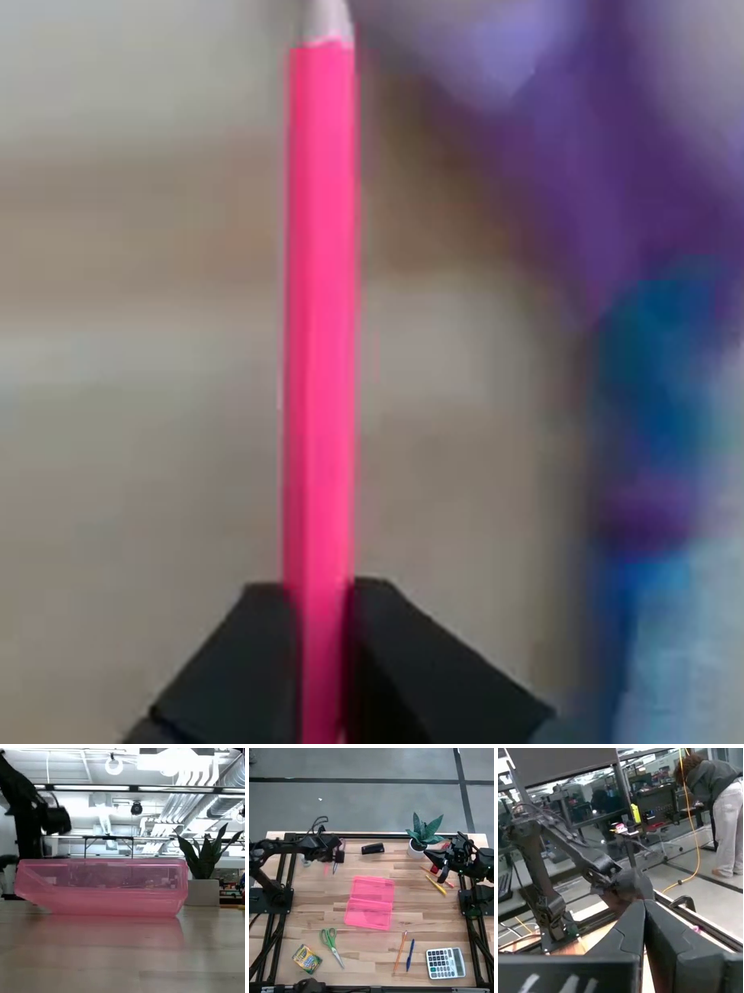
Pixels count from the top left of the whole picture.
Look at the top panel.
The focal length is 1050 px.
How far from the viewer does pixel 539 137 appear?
0.495 ft

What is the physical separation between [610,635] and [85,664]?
71mm

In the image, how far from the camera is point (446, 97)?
15.0 cm

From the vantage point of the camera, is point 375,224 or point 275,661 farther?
point 375,224

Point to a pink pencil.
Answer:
(317, 320)

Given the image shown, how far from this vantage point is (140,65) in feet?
0.48

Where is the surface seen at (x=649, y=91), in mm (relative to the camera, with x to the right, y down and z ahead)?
(37, -38, 154)

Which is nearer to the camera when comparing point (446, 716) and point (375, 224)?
point (446, 716)

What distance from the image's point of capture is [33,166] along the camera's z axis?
14.4 centimetres

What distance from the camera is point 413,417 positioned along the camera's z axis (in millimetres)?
146

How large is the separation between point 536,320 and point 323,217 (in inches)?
2.15

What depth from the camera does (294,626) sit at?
0.296 ft

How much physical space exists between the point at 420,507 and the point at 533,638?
0.02 m

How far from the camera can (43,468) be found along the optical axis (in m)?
0.14

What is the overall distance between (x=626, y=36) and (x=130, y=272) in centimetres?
7.6

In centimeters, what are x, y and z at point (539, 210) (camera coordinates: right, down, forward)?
(2.2, -2.2, 15.0)

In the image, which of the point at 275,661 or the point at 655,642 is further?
the point at 655,642

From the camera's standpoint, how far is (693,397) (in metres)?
0.15
